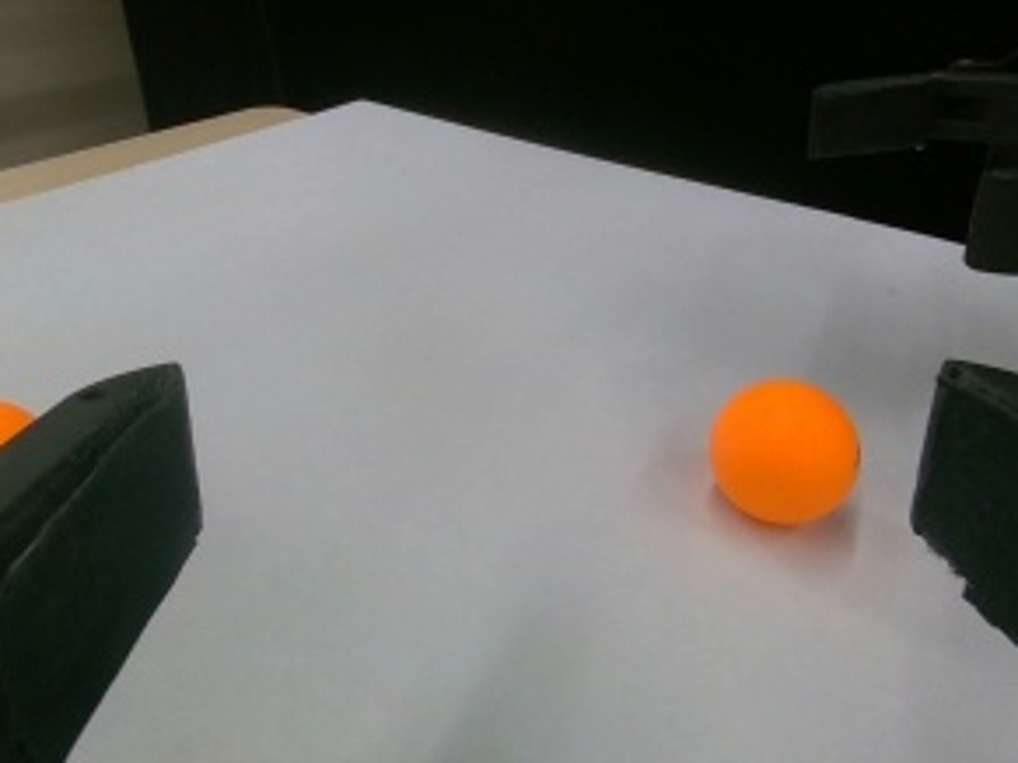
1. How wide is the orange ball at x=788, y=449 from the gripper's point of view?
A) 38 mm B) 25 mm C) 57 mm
A)
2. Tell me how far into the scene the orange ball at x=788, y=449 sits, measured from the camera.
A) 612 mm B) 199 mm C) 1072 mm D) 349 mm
B)
